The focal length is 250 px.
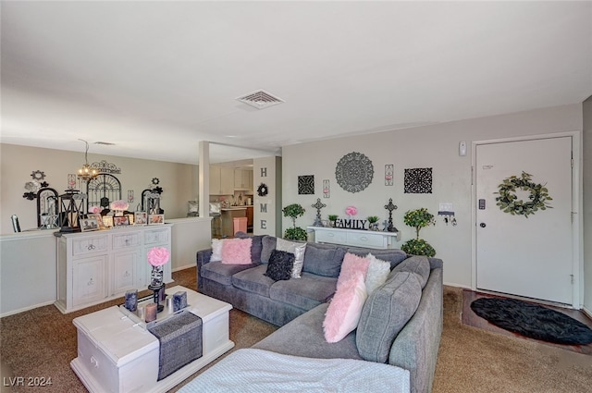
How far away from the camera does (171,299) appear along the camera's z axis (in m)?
2.12

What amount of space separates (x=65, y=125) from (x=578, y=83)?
6.24m

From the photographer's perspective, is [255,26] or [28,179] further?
[28,179]

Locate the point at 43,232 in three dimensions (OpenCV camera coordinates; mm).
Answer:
(-3162, 451, 3139)

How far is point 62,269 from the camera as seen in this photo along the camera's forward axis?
10.2 feet

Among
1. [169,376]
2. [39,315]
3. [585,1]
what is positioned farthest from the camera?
[39,315]

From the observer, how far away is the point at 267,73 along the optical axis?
2.14 meters

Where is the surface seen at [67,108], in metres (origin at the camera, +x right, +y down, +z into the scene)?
(-2.71, -1.04, 2.97)

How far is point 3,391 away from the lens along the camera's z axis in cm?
168

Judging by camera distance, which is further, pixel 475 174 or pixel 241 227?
pixel 241 227

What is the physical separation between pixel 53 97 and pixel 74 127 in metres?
1.45

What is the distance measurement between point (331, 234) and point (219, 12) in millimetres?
3645

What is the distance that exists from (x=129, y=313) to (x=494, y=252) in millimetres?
4303

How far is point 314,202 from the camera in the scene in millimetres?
5023

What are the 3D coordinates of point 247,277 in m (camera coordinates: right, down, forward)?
(-0.55, 0.92, 2.83)

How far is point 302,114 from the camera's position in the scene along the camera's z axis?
326 centimetres

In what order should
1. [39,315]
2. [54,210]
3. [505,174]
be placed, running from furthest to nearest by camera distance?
[54,210], [505,174], [39,315]

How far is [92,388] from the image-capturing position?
1.72 metres

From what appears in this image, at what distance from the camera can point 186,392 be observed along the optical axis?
1104mm

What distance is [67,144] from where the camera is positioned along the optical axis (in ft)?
17.4

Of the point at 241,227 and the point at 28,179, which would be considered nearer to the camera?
the point at 28,179

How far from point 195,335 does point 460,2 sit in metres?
2.78

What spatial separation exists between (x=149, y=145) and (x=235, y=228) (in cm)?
355
